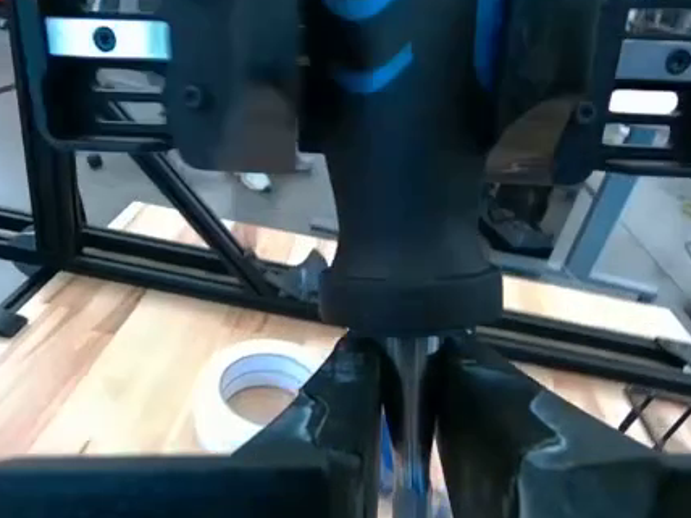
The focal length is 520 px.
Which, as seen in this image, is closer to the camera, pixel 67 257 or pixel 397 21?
pixel 397 21

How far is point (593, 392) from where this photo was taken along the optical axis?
552 mm

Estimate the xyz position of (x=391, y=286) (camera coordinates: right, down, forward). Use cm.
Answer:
(0.8, 0.5, 8.8)

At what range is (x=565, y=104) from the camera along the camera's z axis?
79 millimetres

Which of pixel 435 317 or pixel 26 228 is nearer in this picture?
pixel 435 317

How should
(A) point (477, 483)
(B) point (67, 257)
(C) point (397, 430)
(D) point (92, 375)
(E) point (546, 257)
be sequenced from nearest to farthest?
1. (A) point (477, 483)
2. (C) point (397, 430)
3. (D) point (92, 375)
4. (B) point (67, 257)
5. (E) point (546, 257)

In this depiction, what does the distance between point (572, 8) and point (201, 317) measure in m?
0.51

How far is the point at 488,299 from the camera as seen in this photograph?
92mm

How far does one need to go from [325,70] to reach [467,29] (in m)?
0.02

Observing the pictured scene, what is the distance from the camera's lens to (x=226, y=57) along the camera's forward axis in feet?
0.26

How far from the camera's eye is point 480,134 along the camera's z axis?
8.7cm

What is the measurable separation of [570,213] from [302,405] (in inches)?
96.72

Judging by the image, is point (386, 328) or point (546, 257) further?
point (546, 257)

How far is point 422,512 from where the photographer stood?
0.10m

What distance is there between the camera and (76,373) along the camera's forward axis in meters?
0.44

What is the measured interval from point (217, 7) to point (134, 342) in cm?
46.2

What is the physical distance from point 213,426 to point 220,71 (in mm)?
345

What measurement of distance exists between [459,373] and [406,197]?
0.097 feet

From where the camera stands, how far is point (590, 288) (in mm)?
2195

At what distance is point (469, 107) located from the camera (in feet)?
0.28

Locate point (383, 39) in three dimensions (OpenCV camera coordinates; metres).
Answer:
(0.006, -0.033, 0.078)

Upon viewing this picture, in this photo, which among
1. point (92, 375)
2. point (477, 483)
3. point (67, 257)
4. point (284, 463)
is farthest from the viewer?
point (67, 257)

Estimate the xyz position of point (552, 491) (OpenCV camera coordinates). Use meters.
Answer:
(0.020, 0.023, 0.051)
